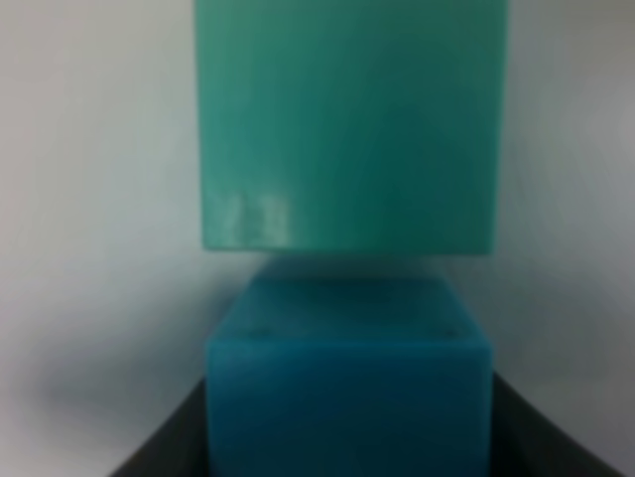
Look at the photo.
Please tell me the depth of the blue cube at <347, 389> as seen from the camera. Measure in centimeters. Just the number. 9.8
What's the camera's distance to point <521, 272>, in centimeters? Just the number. 12.1
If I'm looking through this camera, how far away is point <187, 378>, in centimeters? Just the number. 12.7
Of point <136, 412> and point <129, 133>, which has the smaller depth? point <136, 412>
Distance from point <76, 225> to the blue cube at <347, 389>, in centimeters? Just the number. 6.5
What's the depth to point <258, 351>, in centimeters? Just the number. 9.7
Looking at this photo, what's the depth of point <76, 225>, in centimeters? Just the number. 12.3
